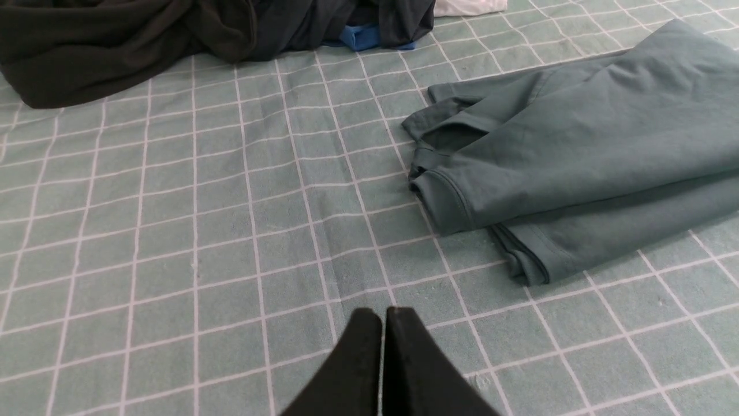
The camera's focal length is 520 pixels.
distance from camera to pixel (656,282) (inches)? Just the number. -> 14.9
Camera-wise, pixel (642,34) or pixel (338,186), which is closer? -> pixel (338,186)
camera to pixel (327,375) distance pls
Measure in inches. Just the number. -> 3.4
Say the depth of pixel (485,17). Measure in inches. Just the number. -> 25.6
